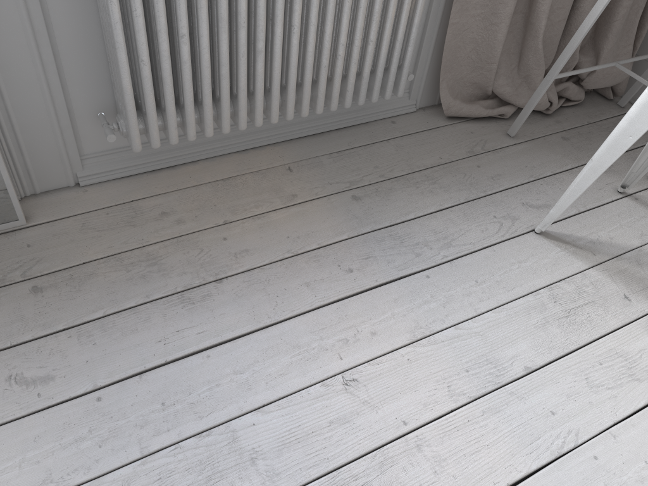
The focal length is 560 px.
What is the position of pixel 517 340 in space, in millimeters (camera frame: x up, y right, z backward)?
(-232, 451, -1304)

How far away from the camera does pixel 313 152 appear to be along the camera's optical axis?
1734 millimetres

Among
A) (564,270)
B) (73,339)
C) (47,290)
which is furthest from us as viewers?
(564,270)

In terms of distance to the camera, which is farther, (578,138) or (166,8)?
(578,138)

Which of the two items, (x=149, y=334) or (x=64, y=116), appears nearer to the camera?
(x=149, y=334)

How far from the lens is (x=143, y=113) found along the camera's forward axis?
1.40 m

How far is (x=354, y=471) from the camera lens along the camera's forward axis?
1.05 m

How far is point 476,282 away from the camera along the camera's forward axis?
142cm

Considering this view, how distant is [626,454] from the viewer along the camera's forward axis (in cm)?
113

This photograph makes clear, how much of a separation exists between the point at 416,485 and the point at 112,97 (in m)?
1.15

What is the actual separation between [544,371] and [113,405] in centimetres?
92

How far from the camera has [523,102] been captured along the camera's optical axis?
1.94 metres

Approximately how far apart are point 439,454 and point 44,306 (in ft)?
2.94

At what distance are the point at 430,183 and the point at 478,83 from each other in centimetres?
47

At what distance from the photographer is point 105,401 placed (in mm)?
1098

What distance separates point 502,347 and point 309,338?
0.44m

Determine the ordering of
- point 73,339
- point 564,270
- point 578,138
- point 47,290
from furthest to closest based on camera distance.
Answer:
point 578,138
point 564,270
point 47,290
point 73,339

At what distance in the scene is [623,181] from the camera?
1.71m

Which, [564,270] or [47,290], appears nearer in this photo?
[47,290]

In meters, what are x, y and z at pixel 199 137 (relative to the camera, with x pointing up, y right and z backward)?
(0.30, -0.36, -1.63)

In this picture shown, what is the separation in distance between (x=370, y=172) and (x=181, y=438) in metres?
0.95

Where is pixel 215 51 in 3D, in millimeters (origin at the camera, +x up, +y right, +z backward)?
(465, -267, -1378)

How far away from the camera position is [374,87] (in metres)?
1.66
